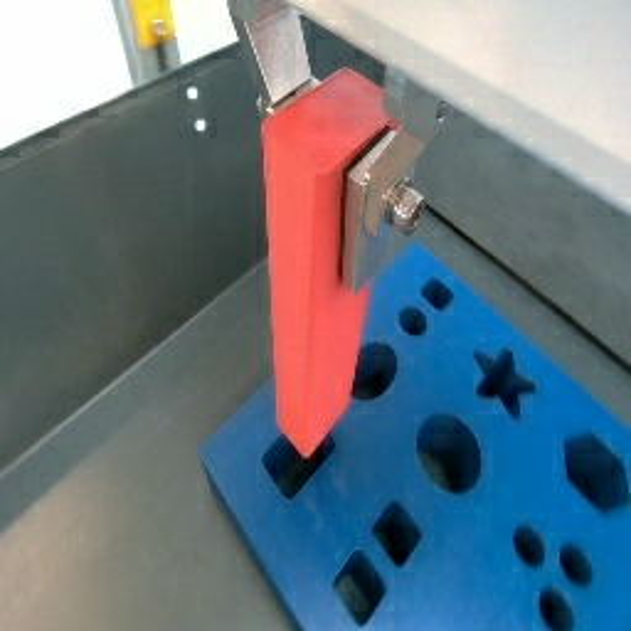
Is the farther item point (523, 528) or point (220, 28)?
point (220, 28)

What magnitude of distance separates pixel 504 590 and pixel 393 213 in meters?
0.193

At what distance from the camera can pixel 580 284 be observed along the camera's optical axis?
14.23 inches

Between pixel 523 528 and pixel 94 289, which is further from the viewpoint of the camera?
pixel 94 289

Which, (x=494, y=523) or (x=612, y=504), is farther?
(x=612, y=504)

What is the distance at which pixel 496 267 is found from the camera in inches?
15.89

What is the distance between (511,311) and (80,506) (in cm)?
39.1

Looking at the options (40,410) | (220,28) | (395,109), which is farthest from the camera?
(220,28)

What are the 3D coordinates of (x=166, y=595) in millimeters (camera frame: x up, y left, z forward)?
(-137, 92, 248)

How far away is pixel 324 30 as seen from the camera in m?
0.358

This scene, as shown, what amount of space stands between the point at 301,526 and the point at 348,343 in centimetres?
9.8

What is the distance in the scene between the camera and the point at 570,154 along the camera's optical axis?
0.065 m

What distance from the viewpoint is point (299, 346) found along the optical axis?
0.157 metres

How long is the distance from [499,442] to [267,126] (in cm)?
22.6

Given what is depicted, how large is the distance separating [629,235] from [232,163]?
35.8cm

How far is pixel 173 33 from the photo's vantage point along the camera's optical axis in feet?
1.030

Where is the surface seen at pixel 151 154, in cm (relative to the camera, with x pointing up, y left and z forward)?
(9.1, 11.8, 28.7)

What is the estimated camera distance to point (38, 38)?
0.896 feet

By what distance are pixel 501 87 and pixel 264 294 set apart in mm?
315

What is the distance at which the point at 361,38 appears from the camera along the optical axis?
85 millimetres

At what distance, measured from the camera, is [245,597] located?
0.817 feet

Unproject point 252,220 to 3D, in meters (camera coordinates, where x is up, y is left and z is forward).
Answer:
(0.068, 0.054, 0.371)

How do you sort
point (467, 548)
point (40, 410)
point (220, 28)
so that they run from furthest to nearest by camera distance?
point (220, 28)
point (40, 410)
point (467, 548)
